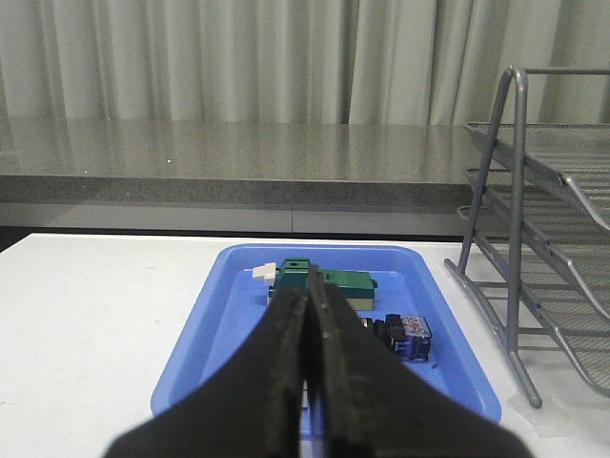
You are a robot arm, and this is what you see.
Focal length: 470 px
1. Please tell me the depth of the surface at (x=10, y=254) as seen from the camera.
26.5 in.
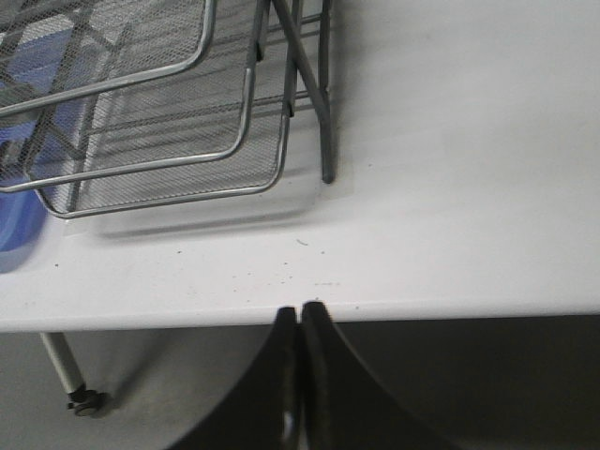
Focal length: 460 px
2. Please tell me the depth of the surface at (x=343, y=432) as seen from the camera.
2.5 in.
